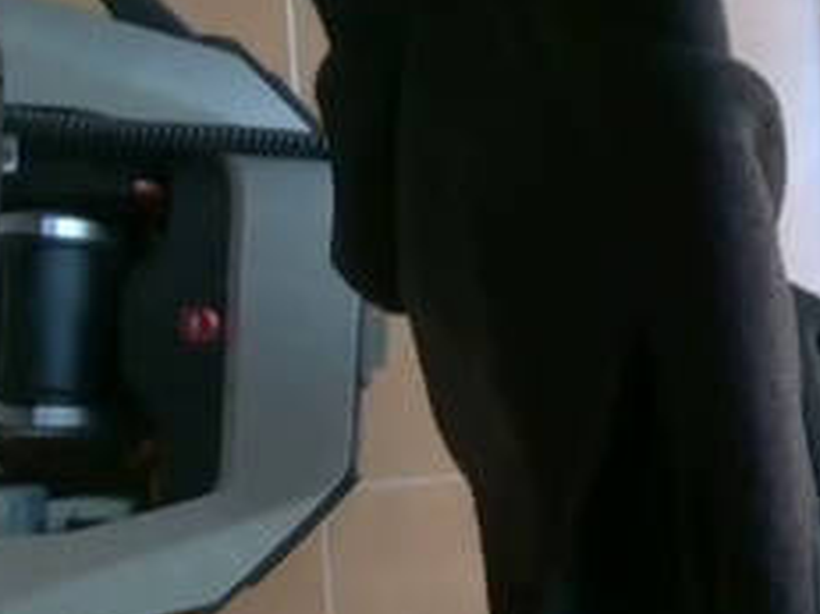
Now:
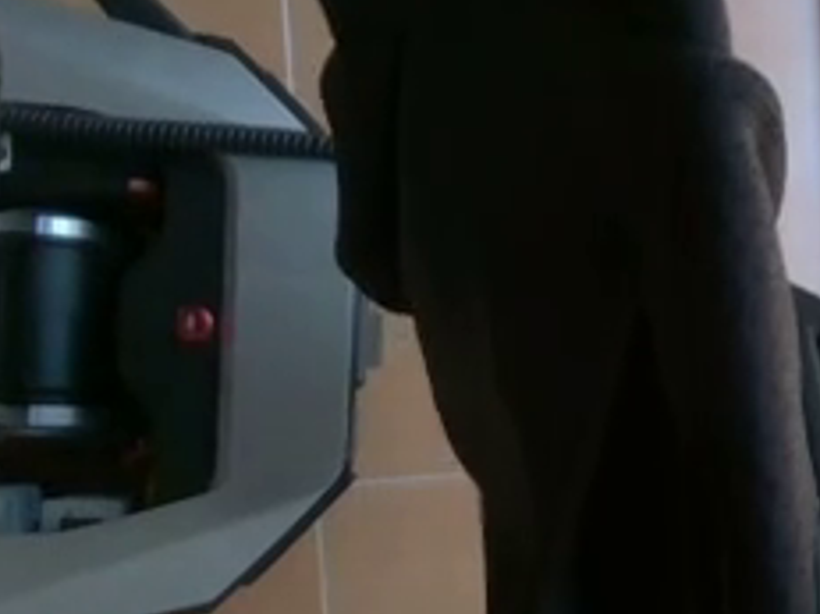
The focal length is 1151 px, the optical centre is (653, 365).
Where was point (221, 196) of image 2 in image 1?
[227, 198]
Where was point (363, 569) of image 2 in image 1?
[368, 570]
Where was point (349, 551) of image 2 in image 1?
[354, 552]
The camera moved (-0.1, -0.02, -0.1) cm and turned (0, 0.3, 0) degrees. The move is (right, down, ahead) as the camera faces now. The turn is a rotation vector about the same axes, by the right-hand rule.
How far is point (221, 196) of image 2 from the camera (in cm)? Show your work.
Same point in image 1: (227, 198)
Lens distortion: small
Corrected for the turn = (227, 198) rotated by (0, -0.3, 0) degrees = (220, 198)
Shift in y = 198 - 196 = 2 px, too small to triangulate
Depth ~ 88.4 cm
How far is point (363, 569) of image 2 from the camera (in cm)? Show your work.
Same point in image 1: (368, 570)
Lens distortion: small
Corrected for the turn = (368, 570) rotated by (0, -0.3, 0) degrees = (362, 570)
Shift in x = 362 - 363 = -1 px, too small to triangulate
Depth ~ 112.5 cm
